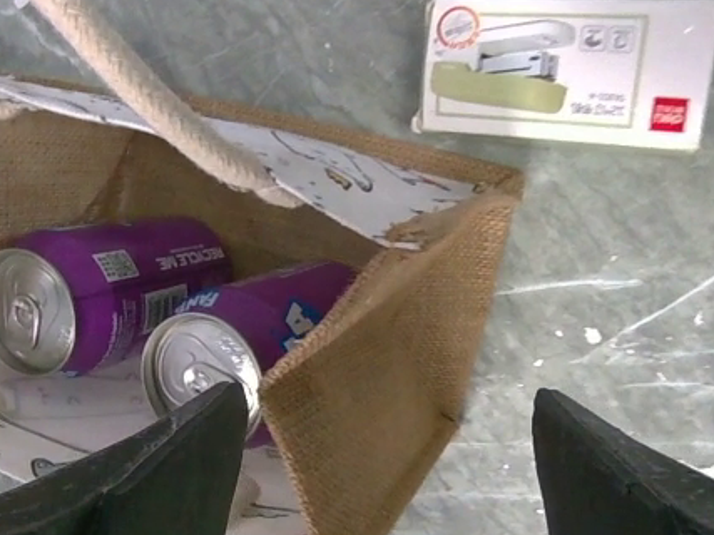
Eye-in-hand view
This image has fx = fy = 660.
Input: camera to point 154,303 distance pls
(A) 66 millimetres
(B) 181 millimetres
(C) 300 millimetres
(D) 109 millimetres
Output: C
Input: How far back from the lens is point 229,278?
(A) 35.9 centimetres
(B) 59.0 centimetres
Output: A
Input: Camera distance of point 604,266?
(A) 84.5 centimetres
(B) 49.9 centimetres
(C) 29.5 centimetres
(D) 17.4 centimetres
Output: C
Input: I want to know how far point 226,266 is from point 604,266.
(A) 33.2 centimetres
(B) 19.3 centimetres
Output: B
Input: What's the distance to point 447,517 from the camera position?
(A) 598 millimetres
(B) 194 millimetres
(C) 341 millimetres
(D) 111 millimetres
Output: C
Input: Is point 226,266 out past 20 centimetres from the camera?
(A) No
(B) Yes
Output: B
